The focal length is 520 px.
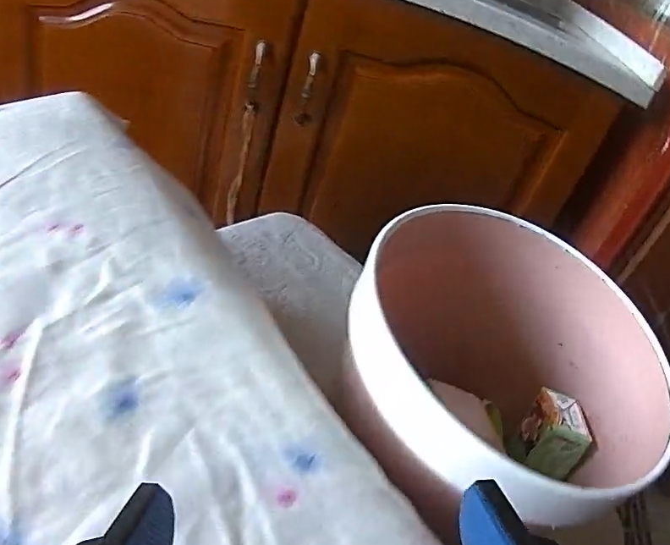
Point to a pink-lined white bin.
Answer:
(516, 493)

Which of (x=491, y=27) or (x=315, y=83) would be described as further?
(x=315, y=83)

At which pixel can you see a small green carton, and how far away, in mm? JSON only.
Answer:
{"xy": [554, 430], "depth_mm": 299}

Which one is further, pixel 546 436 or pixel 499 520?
pixel 546 436

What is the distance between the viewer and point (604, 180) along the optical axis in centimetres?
73.7

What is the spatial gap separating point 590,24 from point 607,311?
69.4 cm

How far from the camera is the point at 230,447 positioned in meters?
0.184

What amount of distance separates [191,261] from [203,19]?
1.604 ft

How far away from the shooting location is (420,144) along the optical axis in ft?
2.334

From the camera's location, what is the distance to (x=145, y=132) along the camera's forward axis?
71.3cm

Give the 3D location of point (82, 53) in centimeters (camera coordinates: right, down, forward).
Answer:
(-34.2, -31.9, 62.5)

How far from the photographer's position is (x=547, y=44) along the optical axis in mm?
571

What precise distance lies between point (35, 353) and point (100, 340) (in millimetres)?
29

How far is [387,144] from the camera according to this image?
0.716 metres

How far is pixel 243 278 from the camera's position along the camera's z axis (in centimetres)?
26.7

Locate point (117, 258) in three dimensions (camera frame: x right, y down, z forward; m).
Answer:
(-0.104, -0.009, 0.236)

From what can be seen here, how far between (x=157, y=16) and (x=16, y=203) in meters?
0.465

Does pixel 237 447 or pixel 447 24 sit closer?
pixel 237 447

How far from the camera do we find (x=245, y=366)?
0.698 ft
